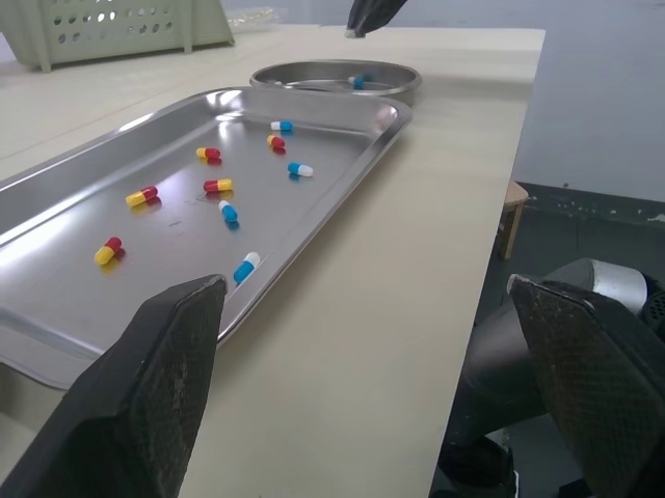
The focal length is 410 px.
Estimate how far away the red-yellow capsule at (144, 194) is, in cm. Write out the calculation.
Actual span ~ 2.1 cm
Opposite edges: (126, 203), (156, 189)
Span in pixels = sqrt((156 - 126)**2 + (203 - 189)**2) = 33 px
Distance = focal length * actual span / span in pixels = 410 * 2.1 / 33 = 26.1 cm
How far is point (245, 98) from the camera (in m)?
0.386
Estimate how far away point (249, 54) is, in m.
0.639
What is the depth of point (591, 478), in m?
0.071
